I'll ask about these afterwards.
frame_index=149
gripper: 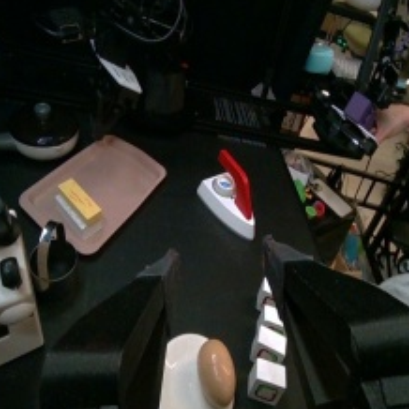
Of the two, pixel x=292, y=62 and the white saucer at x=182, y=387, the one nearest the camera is the white saucer at x=182, y=387.
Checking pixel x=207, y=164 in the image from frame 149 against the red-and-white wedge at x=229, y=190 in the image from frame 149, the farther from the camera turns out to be pixel x=207, y=164 in the image from frame 149.
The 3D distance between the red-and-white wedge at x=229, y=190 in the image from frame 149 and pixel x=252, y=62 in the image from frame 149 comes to 39.7 cm.
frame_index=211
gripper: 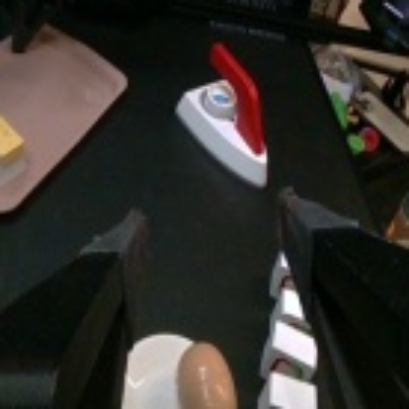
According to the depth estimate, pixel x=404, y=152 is 80.2 cm from the camera.
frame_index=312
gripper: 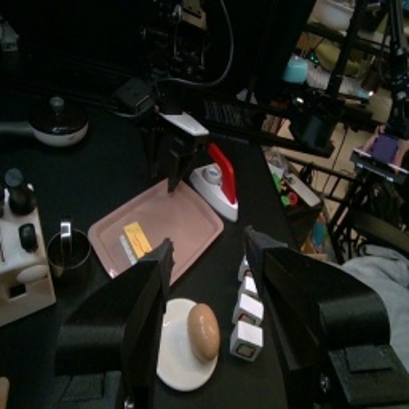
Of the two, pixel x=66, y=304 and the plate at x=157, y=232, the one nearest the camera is pixel x=66, y=304.
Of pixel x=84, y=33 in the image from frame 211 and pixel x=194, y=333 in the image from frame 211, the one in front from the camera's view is pixel x=194, y=333 in the image from frame 211.
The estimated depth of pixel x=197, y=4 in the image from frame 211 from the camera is 63.5 cm.
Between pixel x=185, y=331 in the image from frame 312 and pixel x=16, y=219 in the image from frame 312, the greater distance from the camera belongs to pixel x=185, y=331 in the image from frame 312.
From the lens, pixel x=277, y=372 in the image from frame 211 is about 34.3 cm away.
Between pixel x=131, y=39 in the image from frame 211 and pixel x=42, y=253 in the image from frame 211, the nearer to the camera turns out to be pixel x=42, y=253 in the image from frame 211.
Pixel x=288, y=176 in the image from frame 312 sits 85.4 cm from the camera.
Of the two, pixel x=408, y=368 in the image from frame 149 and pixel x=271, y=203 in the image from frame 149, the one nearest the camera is pixel x=408, y=368 in the image from frame 149.
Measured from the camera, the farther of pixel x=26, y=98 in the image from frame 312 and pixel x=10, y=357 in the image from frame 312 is pixel x=26, y=98 in the image from frame 312.
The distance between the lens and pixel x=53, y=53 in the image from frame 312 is 67.3 cm.
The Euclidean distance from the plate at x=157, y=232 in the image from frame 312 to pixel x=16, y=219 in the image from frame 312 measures 20.8 cm.
